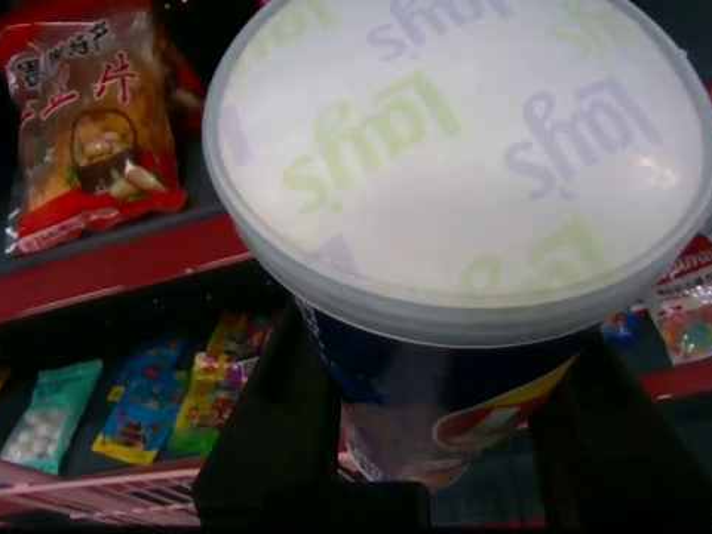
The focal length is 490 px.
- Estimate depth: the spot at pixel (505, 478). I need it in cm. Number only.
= 93.5
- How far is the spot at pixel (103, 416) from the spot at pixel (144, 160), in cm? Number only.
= 61.8
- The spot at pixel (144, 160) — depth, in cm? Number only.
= 42.4
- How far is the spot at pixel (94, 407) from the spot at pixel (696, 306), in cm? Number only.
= 96.8
